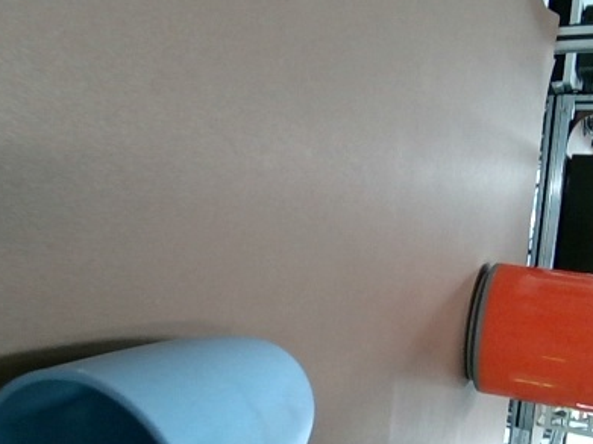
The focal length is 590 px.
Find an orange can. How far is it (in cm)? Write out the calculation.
Position in the image: (555, 338)
Edge pixels: (549, 403), (570, 273)
Apparent size = sqrt((570 - 549)**2 + (403 - 273)**2) = 132 px
Actual size ~ 16.0 cm
Depth = focal length * actual size / apparent size = 590 * 16.0 / 132 = 71.5 cm
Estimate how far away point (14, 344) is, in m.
0.17
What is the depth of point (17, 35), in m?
0.16
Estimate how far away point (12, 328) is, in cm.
17.2
